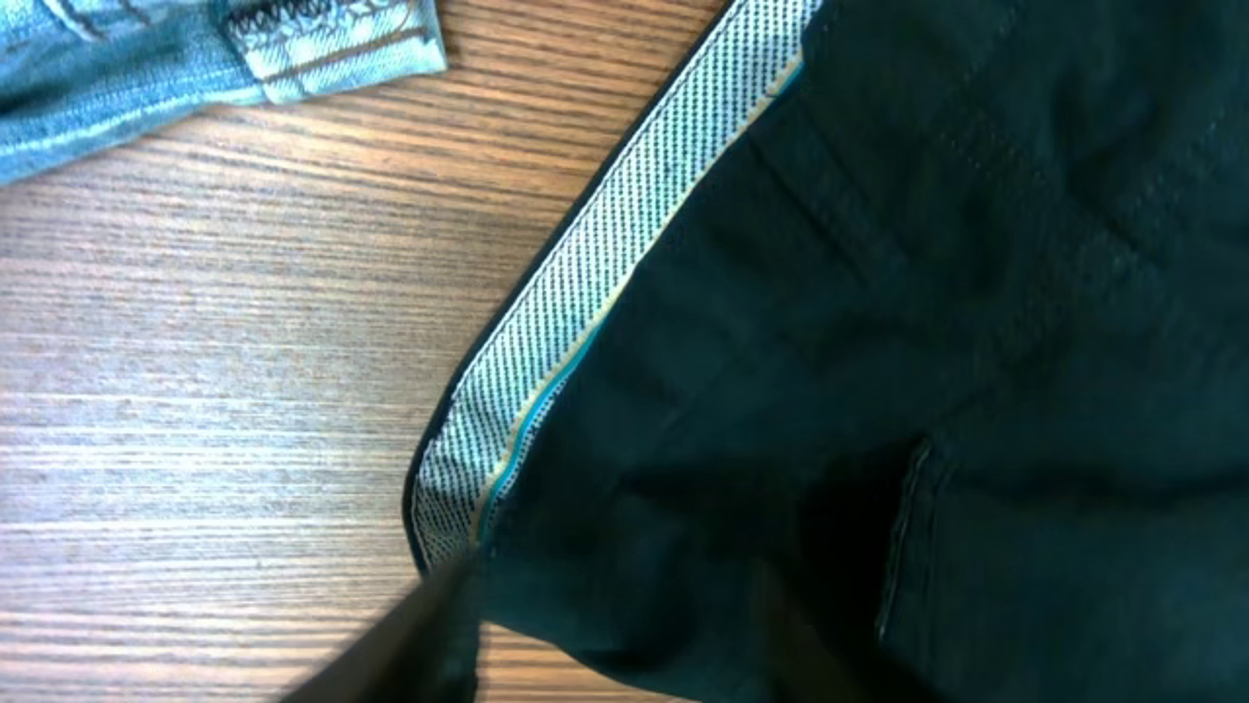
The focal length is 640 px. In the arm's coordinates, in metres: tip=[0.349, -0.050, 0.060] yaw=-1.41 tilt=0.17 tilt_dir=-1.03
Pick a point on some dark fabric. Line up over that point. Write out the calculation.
Dark fabric: at (904, 399)
Going straight down, the gripper lands at: (580, 394)
Offset right in the picture: about 0.086 m
Offset up in the picture: about -0.008 m
Picture right, in the arm's axes = (cos(yaw), sin(yaw)) = (cos(-1.41), sin(-1.41)) = (0.160, -0.987)
Picture up, in the arm's axes = (-sin(yaw), cos(yaw)) = (0.987, 0.160)
Move = offset right * picture right + offset up * picture up = 0.086 * (0.160, -0.987) + (-0.008) * (0.987, 0.160) = (0.006, -0.086) m
New position = tip + move = (0.349, -0.050) + (0.006, -0.086) = (0.355, -0.136) m
Length of the move = sqrt(0.006^2 + (-0.086)^2) = 0.086 m
Lined up to begin with (within 0.02 m)? 0.086 >= 0.02, so no
